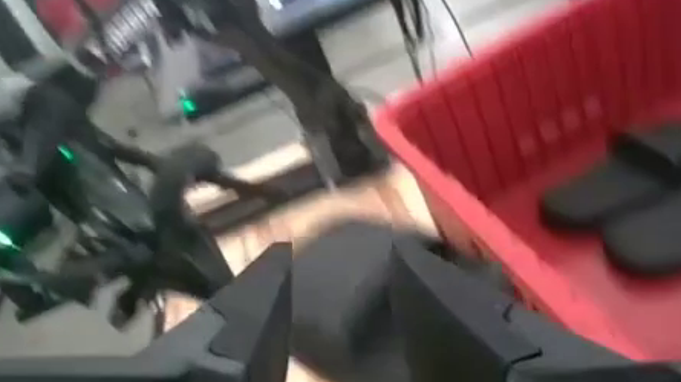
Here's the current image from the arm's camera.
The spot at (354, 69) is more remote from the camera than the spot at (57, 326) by 115 cm.
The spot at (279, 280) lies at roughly 8 cm from the camera.
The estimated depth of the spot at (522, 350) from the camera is 6 cm.
